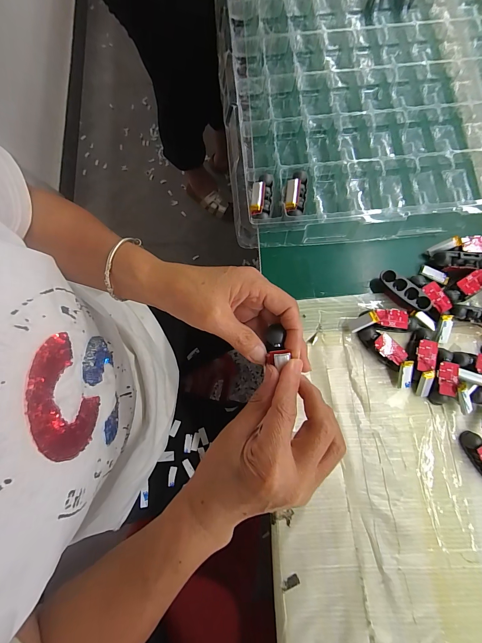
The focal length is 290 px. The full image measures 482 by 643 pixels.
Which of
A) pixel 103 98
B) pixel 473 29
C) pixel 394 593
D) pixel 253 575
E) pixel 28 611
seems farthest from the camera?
pixel 103 98

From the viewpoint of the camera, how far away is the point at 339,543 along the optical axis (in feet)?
0.996

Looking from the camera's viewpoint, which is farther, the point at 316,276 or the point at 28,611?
the point at 316,276

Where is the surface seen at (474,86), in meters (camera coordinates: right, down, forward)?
(0.332, -0.334, 0.412)

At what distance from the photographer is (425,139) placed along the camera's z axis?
40.4cm

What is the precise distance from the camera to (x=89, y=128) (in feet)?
4.219

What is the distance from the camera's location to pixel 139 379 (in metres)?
0.392

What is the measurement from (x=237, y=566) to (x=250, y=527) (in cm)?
15.7

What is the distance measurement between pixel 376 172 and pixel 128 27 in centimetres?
60.6

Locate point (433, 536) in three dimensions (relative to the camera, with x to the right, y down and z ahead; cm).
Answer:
(20.3, 22.7, 30.5)

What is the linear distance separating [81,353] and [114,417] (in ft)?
0.242

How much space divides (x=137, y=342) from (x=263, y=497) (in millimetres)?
268

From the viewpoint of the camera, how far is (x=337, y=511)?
12.19 inches

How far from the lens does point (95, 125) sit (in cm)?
128.6

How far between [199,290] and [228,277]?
27 millimetres

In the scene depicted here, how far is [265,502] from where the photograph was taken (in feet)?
0.640

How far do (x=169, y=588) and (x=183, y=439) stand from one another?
0.792 ft

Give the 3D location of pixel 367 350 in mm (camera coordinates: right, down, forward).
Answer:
(151, 35, 344)

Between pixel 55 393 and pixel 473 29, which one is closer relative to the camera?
pixel 55 393

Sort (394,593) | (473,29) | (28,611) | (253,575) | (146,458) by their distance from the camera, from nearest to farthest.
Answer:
(28,611), (394,593), (146,458), (473,29), (253,575)

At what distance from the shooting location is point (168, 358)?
1.511 ft

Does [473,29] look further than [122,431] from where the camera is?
Yes

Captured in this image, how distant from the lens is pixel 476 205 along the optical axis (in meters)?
0.350
